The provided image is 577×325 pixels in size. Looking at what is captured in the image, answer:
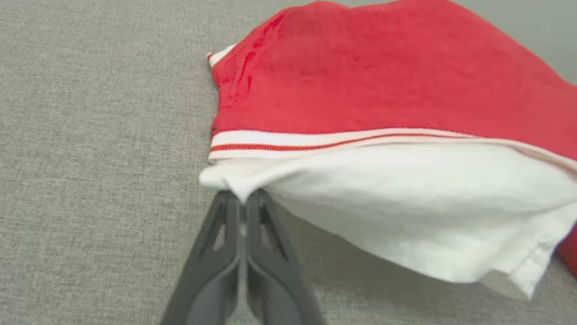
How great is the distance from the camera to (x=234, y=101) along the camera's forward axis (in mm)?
205

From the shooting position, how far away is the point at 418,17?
0.206 meters

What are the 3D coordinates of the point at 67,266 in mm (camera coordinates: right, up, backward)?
(-82, -39, -134)

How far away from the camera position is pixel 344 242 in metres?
0.174

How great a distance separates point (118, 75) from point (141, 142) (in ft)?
0.180

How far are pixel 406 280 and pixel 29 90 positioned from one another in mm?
203

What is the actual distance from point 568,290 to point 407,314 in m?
0.086

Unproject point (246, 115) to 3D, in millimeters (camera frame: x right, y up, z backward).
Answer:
(-21, 24, -200)

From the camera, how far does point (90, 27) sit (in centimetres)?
23.8

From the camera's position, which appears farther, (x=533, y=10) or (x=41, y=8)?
(x=533, y=10)

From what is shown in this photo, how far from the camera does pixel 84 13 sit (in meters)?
0.249

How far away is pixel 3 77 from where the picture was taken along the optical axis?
188 millimetres

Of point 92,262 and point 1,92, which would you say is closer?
point 92,262

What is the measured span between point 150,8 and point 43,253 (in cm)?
20.2

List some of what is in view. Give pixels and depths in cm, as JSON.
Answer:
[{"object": "red garment", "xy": [399, 80], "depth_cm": 20.1}]

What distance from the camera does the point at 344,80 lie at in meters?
0.206

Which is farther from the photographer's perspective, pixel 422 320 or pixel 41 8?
pixel 41 8

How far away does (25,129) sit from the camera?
0.169m
